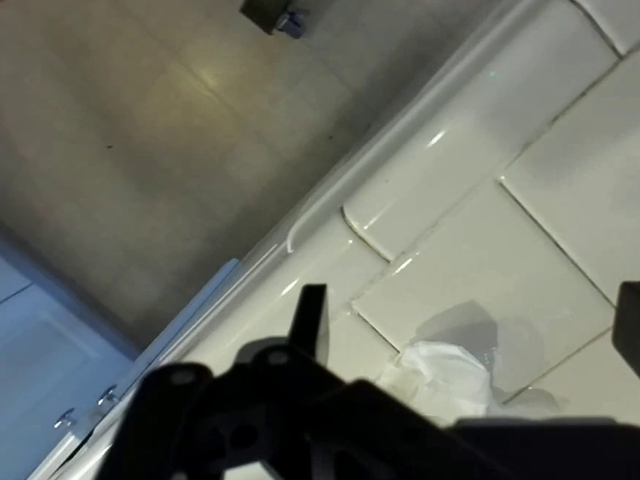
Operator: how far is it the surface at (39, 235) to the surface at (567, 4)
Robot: Approximately 1421 millimetres.
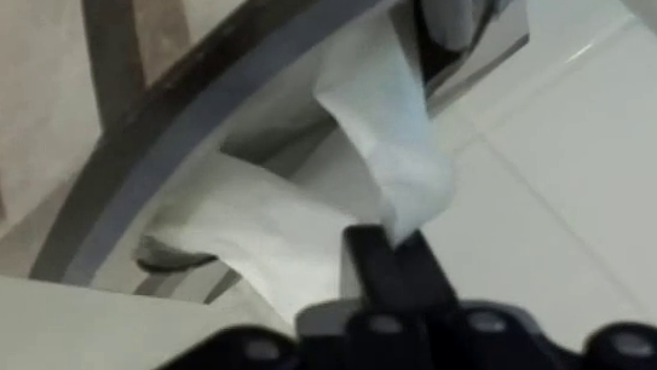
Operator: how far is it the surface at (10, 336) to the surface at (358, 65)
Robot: Approximately 221 millimetres.
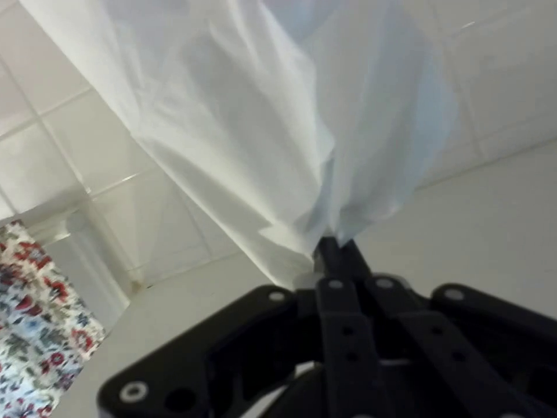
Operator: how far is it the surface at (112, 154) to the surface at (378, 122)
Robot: Approximately 441 millimetres.
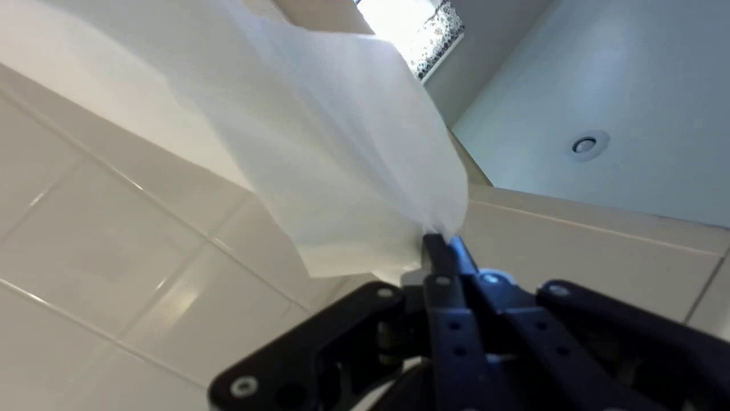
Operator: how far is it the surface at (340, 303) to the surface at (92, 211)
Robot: Approximately 313 millimetres.
